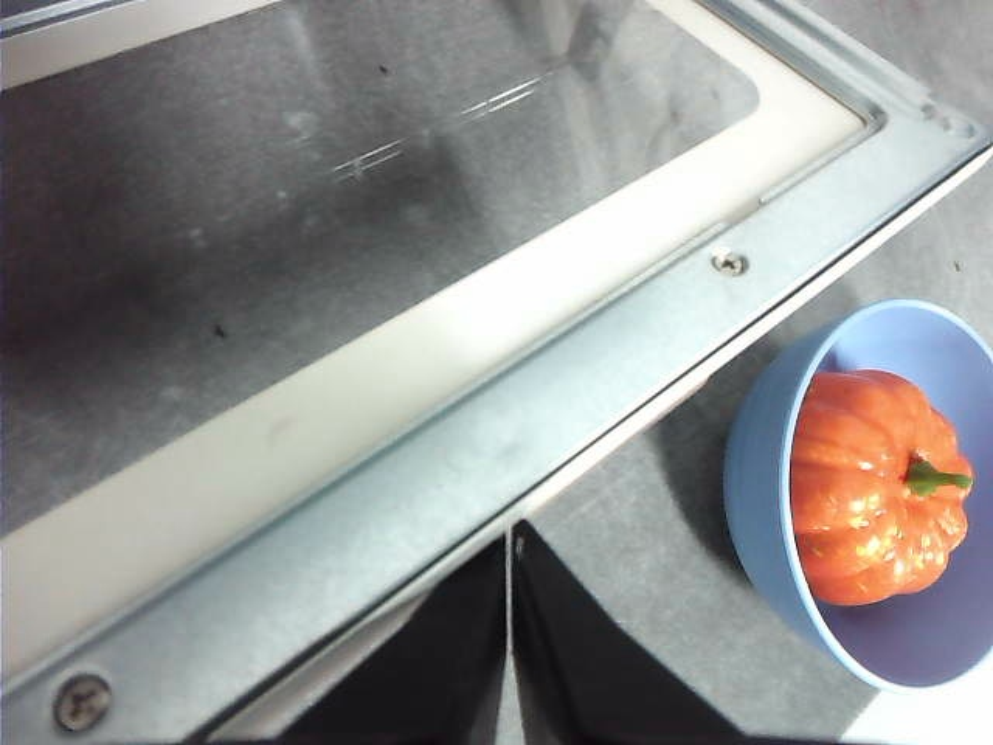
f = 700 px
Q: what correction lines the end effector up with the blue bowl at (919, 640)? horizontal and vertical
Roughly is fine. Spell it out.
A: right by six inches / down by five inches
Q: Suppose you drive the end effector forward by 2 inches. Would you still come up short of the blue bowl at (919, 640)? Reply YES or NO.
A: YES
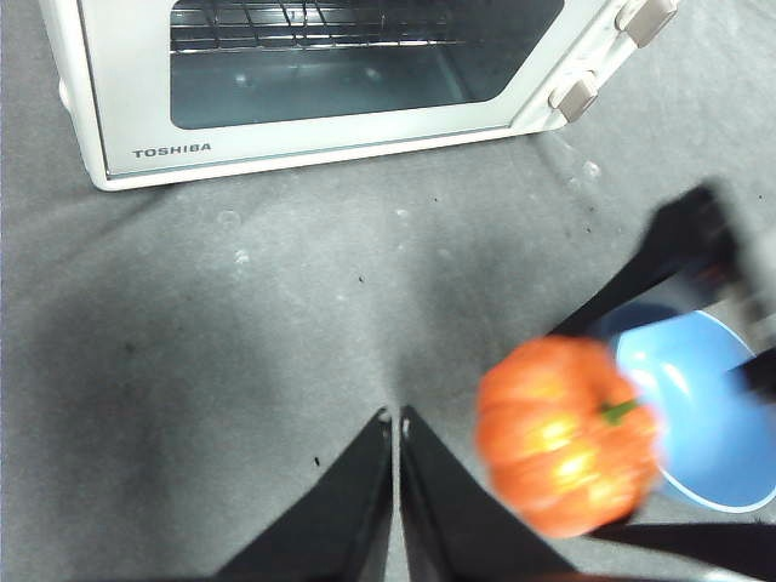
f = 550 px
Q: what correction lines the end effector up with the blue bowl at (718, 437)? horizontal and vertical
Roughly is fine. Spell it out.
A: right by nine inches / down by six inches
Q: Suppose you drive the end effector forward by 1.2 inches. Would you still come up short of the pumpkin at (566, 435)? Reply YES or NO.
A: YES
